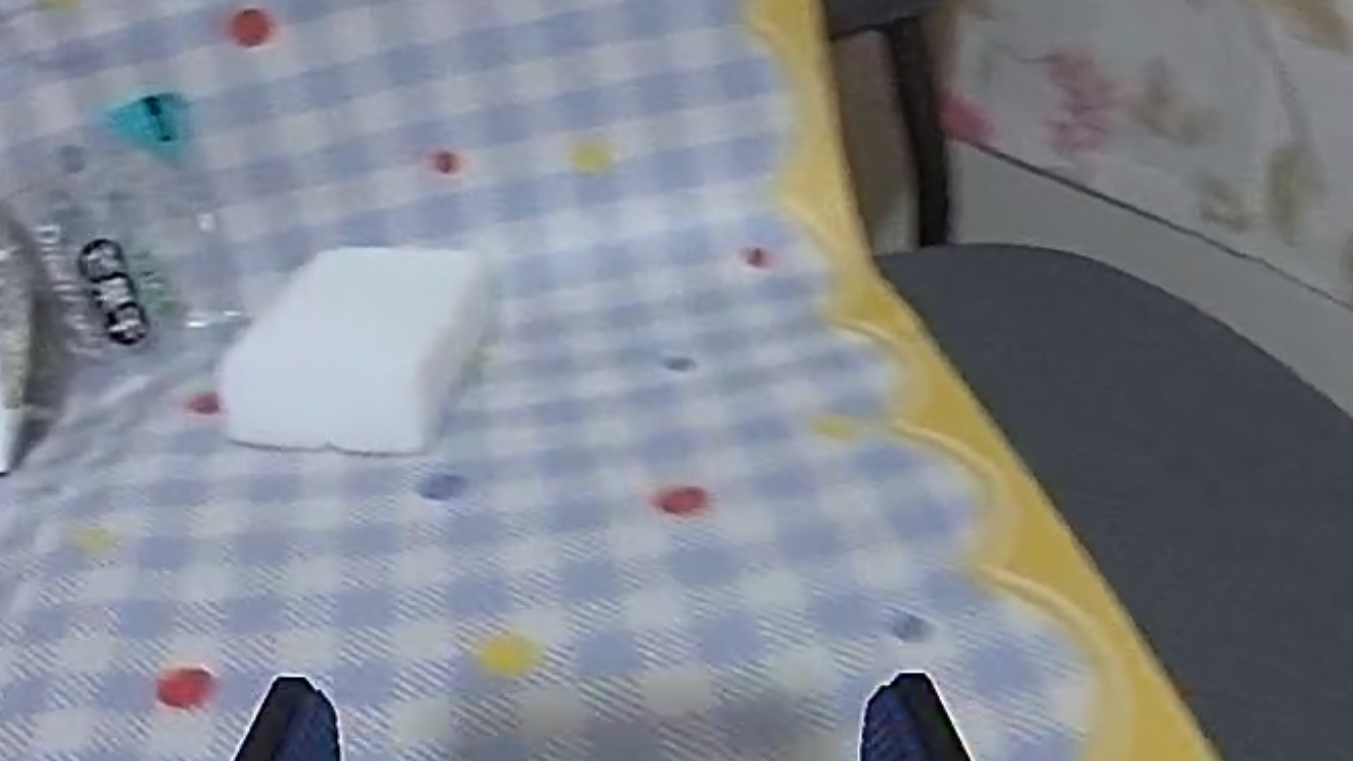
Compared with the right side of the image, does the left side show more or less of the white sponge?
More
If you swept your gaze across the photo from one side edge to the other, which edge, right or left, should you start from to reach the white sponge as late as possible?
Right
